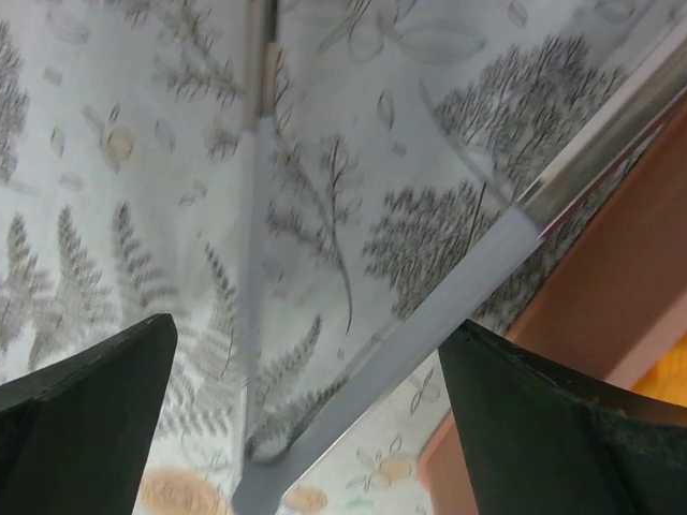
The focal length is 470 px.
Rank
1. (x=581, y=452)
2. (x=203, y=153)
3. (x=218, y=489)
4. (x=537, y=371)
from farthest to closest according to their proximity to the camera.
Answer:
(x=218, y=489), (x=203, y=153), (x=537, y=371), (x=581, y=452)

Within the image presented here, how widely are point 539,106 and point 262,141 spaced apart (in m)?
0.07

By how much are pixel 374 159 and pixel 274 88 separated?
0.03 meters

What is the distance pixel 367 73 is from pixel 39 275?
12.6 cm

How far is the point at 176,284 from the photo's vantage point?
15.1cm

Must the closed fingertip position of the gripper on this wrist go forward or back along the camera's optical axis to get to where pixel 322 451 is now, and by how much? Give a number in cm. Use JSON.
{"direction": "forward", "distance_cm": 3.2}

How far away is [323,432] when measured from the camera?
0.576ft

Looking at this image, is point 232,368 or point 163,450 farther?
point 163,450

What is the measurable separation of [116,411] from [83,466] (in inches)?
0.65

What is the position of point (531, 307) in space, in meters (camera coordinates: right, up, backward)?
(0.058, -0.015, -0.147)

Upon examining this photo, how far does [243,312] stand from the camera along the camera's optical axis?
15.5 cm

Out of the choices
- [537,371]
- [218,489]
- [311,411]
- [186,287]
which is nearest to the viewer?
[537,371]

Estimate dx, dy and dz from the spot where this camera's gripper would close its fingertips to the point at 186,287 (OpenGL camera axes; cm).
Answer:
(-4.0, 1.0, -0.3)

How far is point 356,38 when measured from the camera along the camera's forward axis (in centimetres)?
11.7

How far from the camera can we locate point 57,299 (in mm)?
155

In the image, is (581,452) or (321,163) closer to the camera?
(581,452)

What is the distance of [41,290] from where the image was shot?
0.15m

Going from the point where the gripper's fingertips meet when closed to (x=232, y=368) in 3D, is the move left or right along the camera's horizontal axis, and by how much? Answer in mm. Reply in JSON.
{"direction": "left", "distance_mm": 28}

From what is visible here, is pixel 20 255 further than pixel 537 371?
Yes

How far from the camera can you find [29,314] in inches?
6.23

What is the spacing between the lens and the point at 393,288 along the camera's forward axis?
0.15 metres

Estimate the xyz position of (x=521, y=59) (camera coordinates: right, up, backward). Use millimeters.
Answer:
(44, 49, -119)

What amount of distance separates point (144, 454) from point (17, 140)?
9.9cm

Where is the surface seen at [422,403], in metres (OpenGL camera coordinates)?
(0.028, -0.053, -0.171)

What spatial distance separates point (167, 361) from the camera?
13.8cm

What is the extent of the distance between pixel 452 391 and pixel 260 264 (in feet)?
0.23

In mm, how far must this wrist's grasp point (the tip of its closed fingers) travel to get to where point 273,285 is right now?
15
